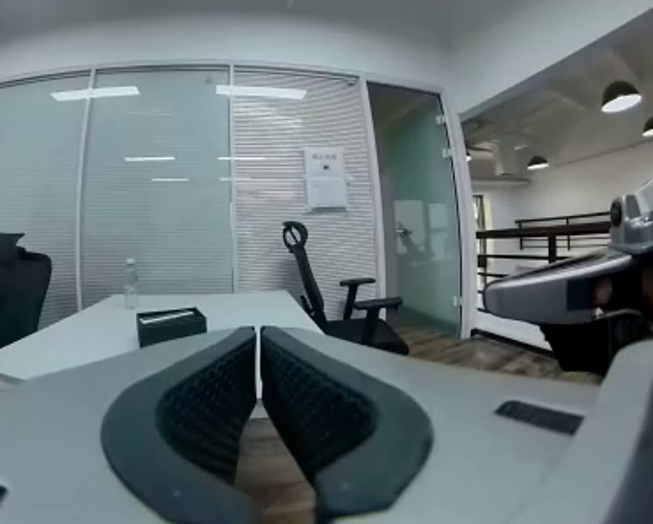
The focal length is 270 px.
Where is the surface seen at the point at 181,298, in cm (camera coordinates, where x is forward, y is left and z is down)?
(128.5, 74.5, 21.8)

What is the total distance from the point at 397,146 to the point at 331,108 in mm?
934

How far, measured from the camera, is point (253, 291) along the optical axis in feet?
5.818

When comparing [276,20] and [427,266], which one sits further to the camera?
[427,266]

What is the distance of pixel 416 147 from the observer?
8.253ft

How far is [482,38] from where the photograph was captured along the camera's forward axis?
1876mm

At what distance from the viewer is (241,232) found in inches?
67.15

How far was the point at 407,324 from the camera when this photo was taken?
286.3 cm

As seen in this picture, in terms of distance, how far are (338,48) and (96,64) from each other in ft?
6.600

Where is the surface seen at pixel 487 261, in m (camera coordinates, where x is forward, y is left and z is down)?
(2.587, -1.571, 0.038)

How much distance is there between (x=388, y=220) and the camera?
9.083 feet

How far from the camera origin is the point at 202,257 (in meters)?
1.628

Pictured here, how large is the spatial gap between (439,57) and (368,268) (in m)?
2.247

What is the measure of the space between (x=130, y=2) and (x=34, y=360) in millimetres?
2642

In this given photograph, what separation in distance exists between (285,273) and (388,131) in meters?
1.751

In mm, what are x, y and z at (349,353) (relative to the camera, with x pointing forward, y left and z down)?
(98, -9, 33)

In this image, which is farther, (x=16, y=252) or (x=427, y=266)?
(x=427, y=266)

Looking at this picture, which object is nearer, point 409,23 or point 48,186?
point 48,186

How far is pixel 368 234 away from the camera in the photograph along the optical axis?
6.738ft

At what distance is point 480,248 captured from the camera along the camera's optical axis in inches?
101.87

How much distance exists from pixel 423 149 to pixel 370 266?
132.9 centimetres

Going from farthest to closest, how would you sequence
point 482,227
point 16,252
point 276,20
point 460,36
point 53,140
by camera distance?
point 482,227 > point 460,36 > point 276,20 > point 53,140 > point 16,252

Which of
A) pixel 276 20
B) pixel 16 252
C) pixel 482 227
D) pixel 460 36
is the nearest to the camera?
pixel 16 252
